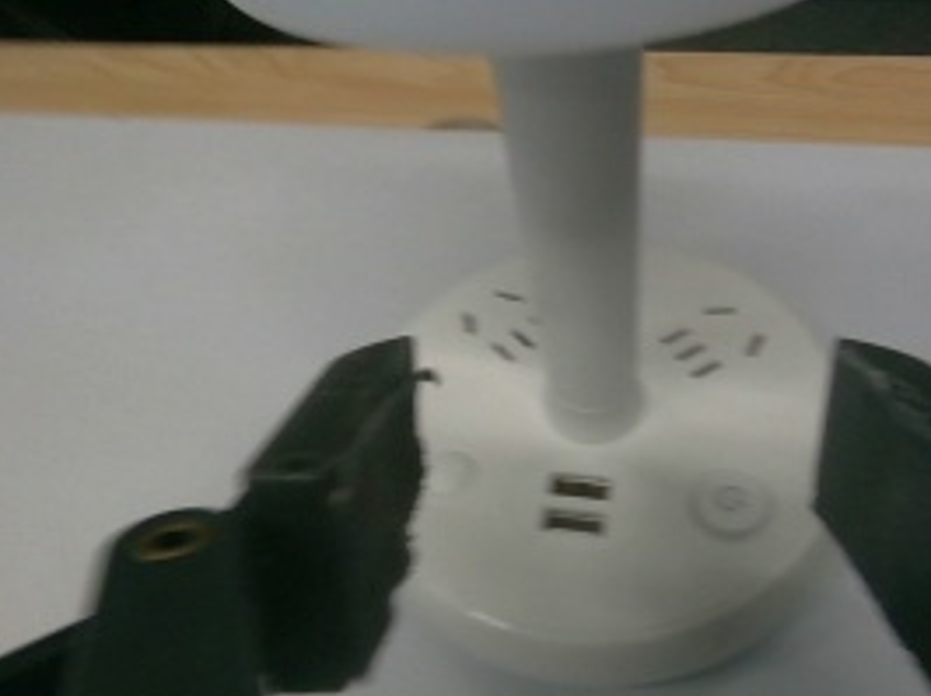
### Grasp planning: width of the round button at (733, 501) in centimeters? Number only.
1.6

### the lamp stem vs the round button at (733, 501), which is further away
round button

